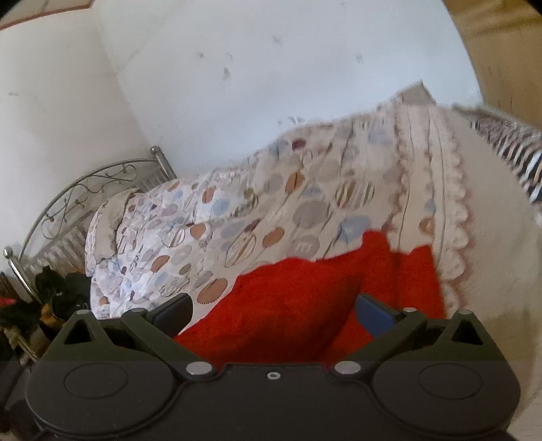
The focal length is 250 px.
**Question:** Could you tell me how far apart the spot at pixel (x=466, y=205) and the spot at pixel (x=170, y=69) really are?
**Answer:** approximately 1943 millimetres

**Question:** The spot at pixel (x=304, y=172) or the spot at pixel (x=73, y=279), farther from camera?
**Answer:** the spot at pixel (x=73, y=279)

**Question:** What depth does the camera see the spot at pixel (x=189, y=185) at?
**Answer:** approximately 890 millimetres

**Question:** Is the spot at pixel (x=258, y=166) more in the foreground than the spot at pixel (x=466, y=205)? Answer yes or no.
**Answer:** no

